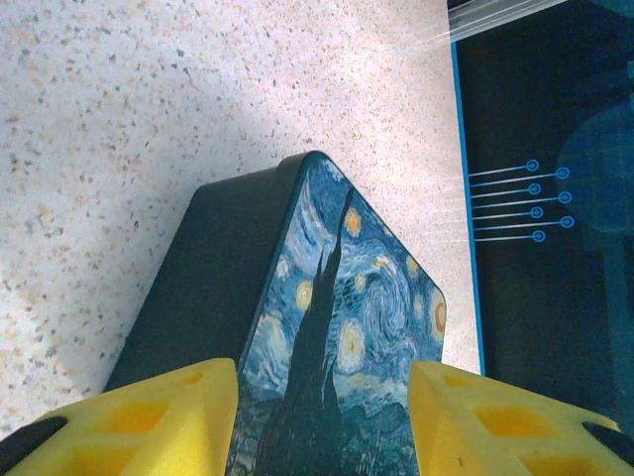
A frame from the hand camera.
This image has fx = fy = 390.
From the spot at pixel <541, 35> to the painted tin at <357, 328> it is 63.4 centimetres.
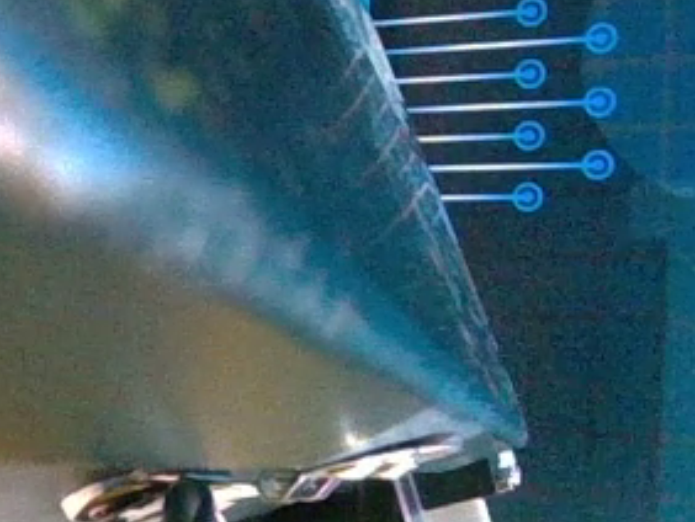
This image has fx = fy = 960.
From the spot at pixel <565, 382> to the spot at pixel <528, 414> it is 3.0 centimetres.
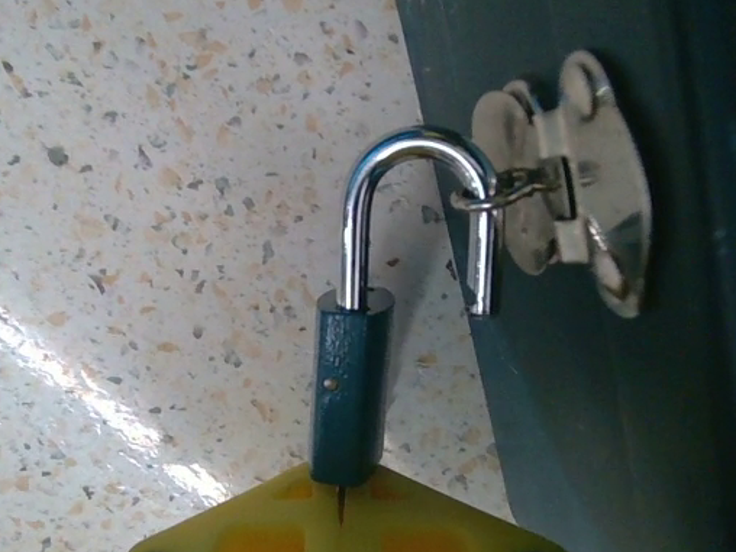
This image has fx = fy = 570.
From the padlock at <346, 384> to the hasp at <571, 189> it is 3.9 centimetres.
